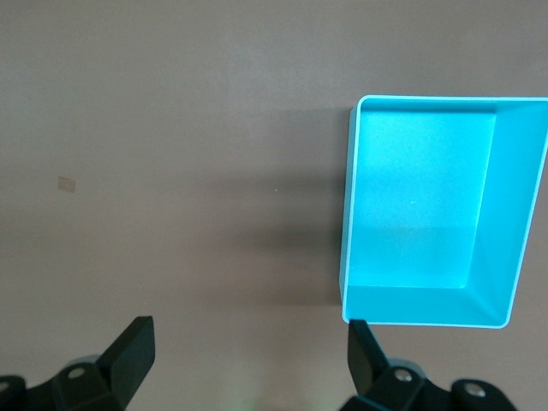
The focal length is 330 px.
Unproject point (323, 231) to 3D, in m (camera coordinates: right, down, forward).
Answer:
(0.079, 0.041, 0.555)

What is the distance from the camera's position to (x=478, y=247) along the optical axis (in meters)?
0.539

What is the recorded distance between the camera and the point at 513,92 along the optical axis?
1.608ft

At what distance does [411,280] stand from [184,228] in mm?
400

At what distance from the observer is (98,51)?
49.8 centimetres

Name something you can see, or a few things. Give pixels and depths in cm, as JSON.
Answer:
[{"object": "turquoise bin", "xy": [348, 223], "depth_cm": 46.4}]

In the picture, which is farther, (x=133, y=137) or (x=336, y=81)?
(x=133, y=137)

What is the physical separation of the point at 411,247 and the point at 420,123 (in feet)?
0.662

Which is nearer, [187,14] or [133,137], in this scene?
[187,14]

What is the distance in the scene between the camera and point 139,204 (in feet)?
1.820

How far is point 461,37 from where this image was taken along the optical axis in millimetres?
474

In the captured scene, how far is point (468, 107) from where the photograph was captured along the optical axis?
48.5 centimetres

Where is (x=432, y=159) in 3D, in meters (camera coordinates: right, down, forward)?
(0.246, -0.074, 0.519)

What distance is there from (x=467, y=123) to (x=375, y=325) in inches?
14.67

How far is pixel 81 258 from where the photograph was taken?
1.913 ft

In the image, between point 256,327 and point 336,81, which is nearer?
point 336,81

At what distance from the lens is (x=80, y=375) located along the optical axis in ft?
0.343

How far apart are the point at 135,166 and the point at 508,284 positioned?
0.591 m
